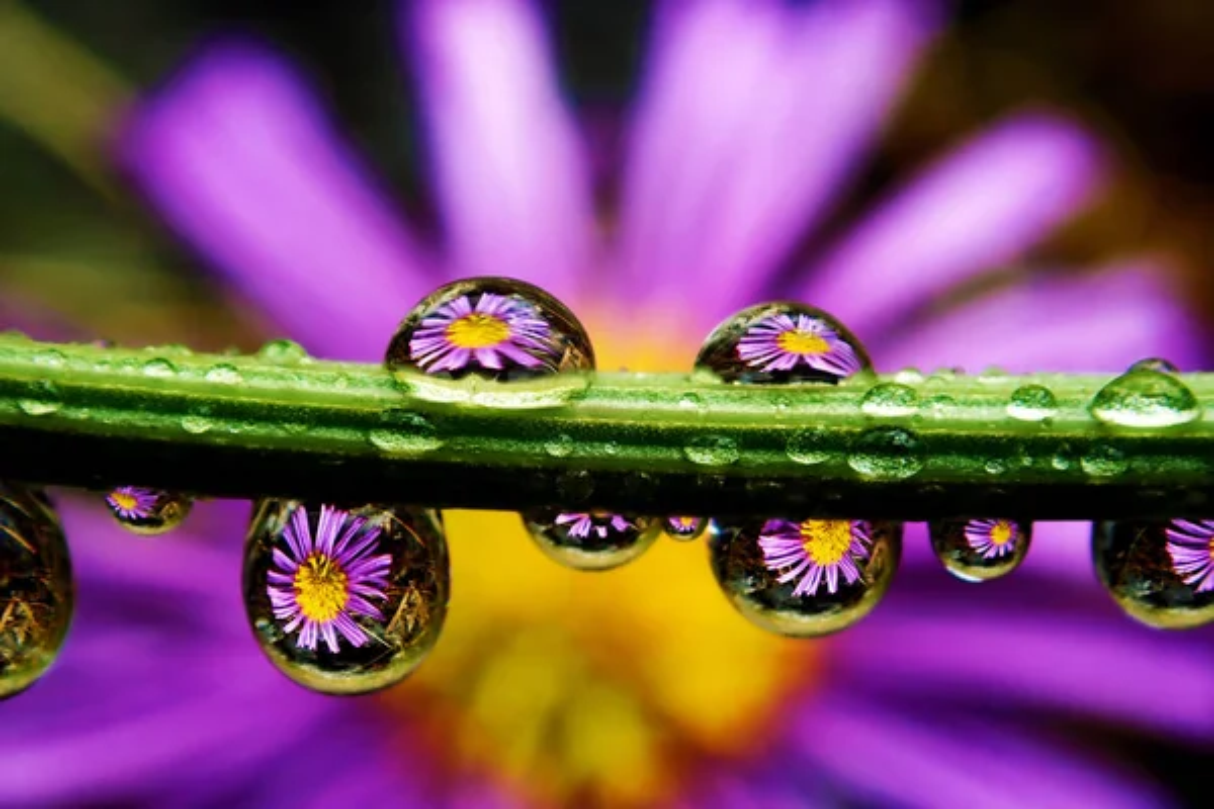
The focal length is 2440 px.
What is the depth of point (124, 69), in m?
0.098
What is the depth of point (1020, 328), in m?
0.085
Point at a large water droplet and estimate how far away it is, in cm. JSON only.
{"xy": [490, 332], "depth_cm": 3.4}
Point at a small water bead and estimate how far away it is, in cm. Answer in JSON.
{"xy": [344, 591], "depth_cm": 3.4}
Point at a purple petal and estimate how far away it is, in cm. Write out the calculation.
Position in the image: (1057, 328)
Edge pixels: (875, 348), (1186, 316)
Span in pixels = √((1186 − 875)² + (348 − 316)²) = 313 px
Real span ≈ 1.1 cm
Distance from the camera = focal length × real span ÷ span in pixels = 2440 × 1.1 ÷ 313 = 8.6 cm
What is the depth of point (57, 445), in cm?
3.1
